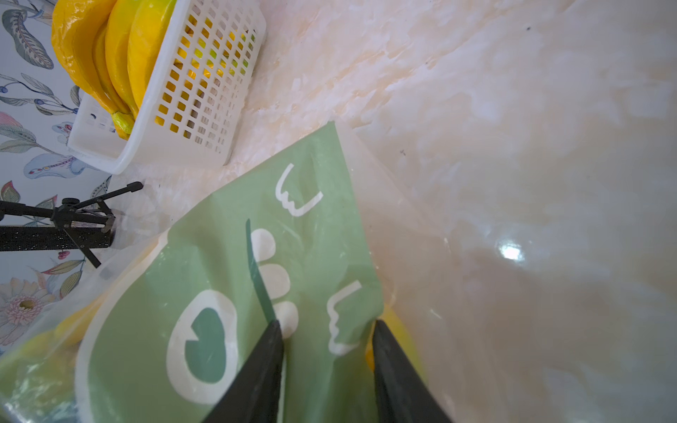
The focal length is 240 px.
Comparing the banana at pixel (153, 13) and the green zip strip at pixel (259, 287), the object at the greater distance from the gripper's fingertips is the banana.
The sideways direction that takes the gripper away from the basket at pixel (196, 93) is right.
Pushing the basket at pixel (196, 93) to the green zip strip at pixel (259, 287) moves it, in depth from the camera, closer
